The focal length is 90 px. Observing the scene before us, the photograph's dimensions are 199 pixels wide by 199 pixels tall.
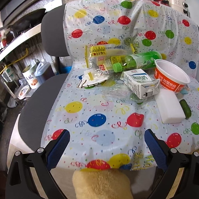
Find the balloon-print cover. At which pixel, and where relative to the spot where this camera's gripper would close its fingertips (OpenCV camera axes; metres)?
(106, 122), offset (0.005, 0.013, 0.091)

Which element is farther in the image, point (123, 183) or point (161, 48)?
point (161, 48)

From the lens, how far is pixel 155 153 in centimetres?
7.0

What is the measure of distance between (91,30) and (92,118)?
320mm

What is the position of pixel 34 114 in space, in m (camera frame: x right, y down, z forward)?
(-0.224, 0.048, 0.263)

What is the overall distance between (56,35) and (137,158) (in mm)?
519

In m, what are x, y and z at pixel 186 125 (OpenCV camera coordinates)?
(0.248, 0.072, 0.176)

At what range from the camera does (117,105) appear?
0.245m

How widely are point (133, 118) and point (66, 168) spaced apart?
205 millimetres

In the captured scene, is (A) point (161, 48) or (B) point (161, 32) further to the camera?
(A) point (161, 48)

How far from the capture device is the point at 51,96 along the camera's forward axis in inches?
12.42

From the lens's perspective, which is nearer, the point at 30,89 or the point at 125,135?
the point at 125,135

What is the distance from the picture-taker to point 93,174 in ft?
0.558

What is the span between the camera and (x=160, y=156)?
0.061 metres

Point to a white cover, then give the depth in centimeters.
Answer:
(106,107), 25.0 centimeters

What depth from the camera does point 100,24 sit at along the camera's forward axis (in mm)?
273

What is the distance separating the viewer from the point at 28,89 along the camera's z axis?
0.946 m

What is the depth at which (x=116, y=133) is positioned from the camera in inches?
7.67

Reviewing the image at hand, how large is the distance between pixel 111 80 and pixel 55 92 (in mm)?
213
